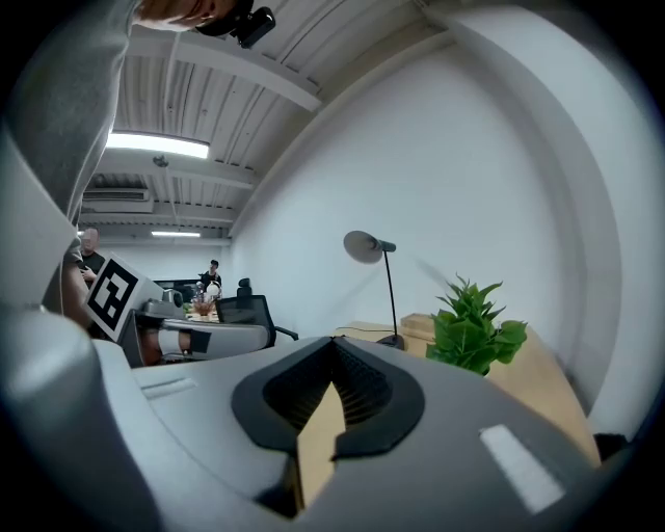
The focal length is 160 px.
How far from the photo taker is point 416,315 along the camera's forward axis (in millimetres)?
689

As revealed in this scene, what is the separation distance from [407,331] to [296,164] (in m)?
1.89

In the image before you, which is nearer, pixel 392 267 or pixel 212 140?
pixel 392 267

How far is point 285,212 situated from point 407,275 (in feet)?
5.00

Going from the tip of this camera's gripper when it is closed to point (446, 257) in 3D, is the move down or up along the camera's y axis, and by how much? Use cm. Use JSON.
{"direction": "up", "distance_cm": 7.8}

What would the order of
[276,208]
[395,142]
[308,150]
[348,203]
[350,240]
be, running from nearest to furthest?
[350,240] < [395,142] < [348,203] < [308,150] < [276,208]

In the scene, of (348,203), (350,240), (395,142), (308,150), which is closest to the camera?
(350,240)

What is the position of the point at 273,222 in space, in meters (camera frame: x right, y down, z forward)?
(-0.803, -0.532, 1.994)

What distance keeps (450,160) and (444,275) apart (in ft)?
1.88

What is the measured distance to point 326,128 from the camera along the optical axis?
1.23 m

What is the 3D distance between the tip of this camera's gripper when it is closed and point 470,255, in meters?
0.77

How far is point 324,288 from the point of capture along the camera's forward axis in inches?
50.04

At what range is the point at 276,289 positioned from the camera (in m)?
1.95

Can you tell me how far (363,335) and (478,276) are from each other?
0.61 m

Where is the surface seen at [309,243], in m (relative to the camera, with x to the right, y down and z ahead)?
(-0.225, -0.173, 1.419)

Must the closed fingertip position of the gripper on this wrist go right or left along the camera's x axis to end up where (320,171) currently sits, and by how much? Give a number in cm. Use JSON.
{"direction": "left", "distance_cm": 11.1}

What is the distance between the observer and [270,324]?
4.374ft

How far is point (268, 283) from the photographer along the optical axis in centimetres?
215.9

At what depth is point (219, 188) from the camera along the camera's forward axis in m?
2.80

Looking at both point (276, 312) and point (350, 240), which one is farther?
point (276, 312)

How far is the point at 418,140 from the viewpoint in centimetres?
68.7

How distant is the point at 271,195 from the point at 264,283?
51.53 inches

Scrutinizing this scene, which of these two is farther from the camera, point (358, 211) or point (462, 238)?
point (358, 211)

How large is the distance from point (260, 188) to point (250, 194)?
427 millimetres

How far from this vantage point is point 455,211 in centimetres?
60.2

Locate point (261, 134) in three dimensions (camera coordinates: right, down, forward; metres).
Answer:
(-1.005, -1.780, 1.706)

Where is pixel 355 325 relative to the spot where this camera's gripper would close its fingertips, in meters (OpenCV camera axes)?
(0.143, 0.337, 0.815)
